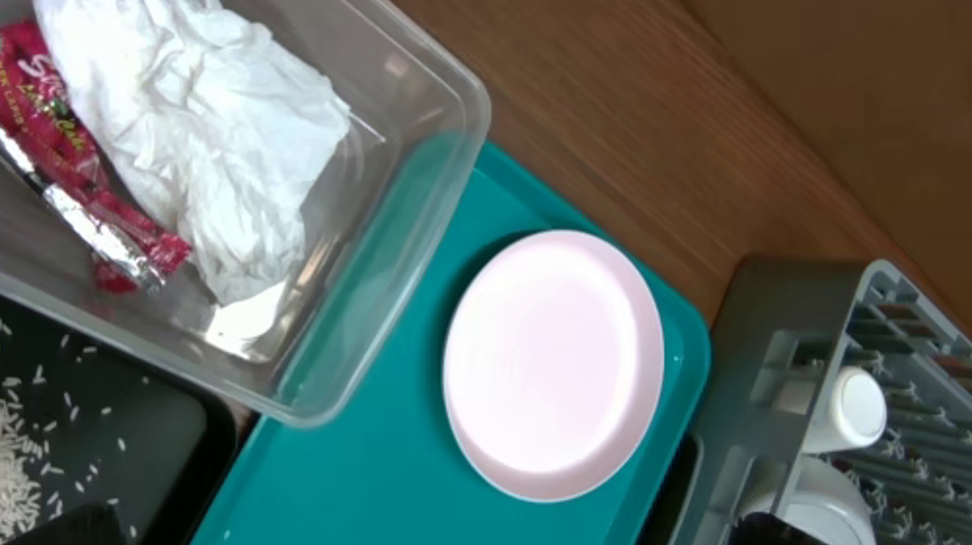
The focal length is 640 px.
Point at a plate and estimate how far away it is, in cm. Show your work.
Pixel: (554, 349)
Endpoints: (554, 232), (554, 501)
Size in pixels = 501 − 232 = 269 px
Physical size ≈ 18.8 cm
Distance from the camera = focal length × physical size / size in pixels = 640 × 18.8 / 269 = 44.7 cm
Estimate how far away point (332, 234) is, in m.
0.38
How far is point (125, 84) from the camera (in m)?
0.29
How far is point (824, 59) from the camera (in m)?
0.48
